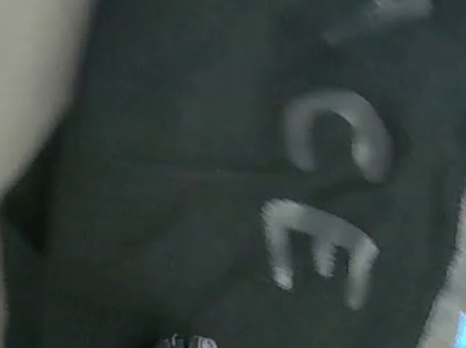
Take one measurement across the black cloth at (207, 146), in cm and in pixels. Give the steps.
Real size ≈ 9.4 cm
Opposite edges: (58, 126), (464, 182)
Apparent size = √((464 − 58)² + (182 − 126)²) = 410 px
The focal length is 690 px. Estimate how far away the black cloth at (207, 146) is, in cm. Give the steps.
Distance from the camera = focal length × real size ÷ apparent size = 690 × 9.4 ÷ 410 = 15.8 cm
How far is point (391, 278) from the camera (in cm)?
15.7
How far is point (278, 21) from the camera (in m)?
0.154
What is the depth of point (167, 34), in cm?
15.6
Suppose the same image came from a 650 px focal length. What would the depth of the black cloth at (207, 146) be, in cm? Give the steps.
Distance from the camera = focal length × real size ÷ apparent size = 650 × 9.4 ÷ 410 = 14.9 cm
